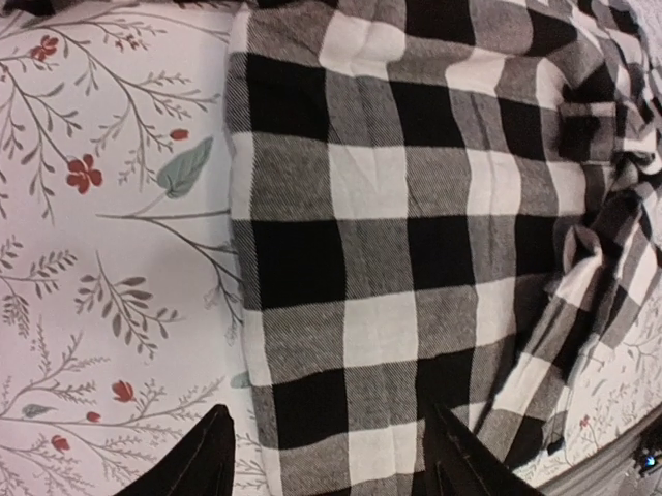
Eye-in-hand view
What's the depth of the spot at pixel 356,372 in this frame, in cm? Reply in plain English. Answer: The spot at pixel 356,372 appears at a camera distance of 17 cm.
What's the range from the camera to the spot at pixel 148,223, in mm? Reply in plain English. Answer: Measured from the camera, the spot at pixel 148,223 is 143 mm away.
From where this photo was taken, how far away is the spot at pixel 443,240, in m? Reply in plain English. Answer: Looking through the camera, the spot at pixel 443,240 is about 0.18 m away.
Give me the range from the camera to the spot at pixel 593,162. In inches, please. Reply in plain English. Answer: From the viewpoint of this photo, the spot at pixel 593,162 is 8 in away.
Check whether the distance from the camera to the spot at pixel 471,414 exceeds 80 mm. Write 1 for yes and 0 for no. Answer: 1
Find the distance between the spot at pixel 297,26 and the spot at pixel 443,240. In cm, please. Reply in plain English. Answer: The spot at pixel 297,26 and the spot at pixel 443,240 are 13 cm apart.
